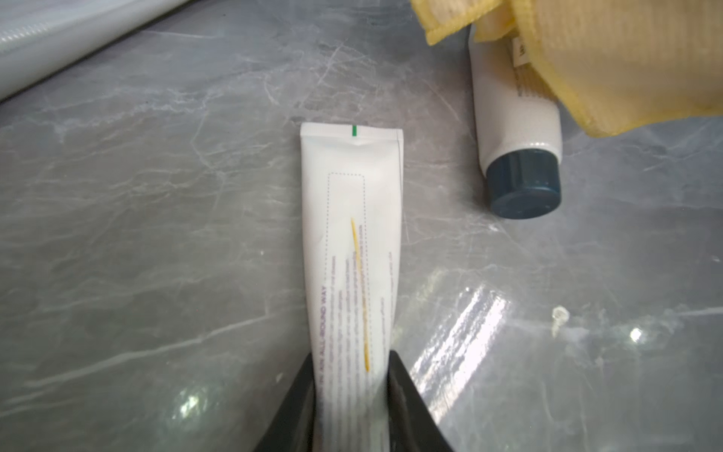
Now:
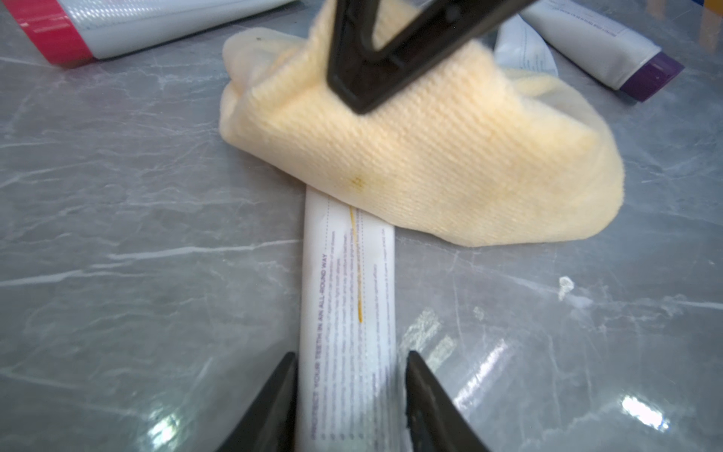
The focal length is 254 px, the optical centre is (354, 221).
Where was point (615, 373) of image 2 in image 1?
[612, 411]
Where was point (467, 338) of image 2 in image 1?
[454, 403]
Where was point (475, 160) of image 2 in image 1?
moved
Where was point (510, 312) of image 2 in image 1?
[500, 362]
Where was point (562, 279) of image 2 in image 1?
[555, 311]
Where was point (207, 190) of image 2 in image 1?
[137, 275]
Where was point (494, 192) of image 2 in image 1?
moved
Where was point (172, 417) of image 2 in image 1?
out of view
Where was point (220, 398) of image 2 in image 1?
out of view
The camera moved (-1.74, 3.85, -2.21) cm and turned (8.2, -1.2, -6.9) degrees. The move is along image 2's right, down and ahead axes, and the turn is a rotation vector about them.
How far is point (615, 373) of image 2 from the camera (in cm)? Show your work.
In image 1: (612, 411)
Lens distortion: small, but non-square pixels can throw off triangulation
Estimated depth ≈ 11.5 cm
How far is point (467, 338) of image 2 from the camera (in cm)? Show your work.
In image 1: (454, 403)
Lens distortion: small, but non-square pixels can throw off triangulation
Estimated depth ≈ 11.2 cm
